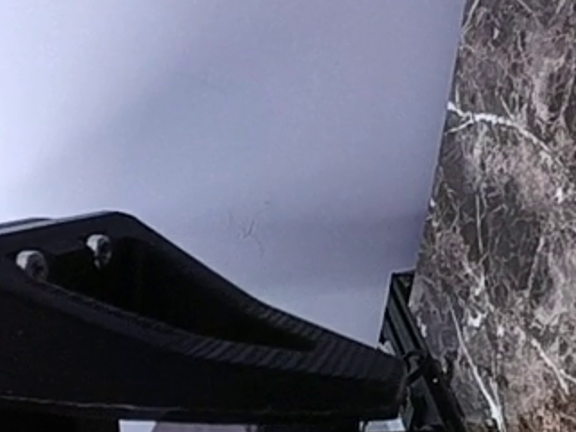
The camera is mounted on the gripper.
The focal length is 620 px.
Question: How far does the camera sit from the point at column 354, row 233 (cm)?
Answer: approximately 57.0 cm

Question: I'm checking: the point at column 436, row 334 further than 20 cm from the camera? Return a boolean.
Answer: true

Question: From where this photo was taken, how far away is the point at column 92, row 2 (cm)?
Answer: approximately 45.9 cm

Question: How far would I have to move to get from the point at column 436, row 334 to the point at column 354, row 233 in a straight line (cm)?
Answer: approximately 13.4 cm

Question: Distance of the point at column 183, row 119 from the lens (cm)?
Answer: approximately 50.8 cm

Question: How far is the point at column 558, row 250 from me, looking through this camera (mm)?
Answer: approximately 305 mm

